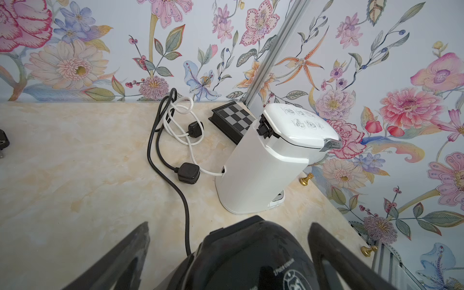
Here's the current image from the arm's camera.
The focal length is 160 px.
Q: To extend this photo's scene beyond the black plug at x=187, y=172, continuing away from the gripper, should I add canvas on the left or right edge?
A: Left
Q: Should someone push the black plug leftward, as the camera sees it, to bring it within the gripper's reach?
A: No
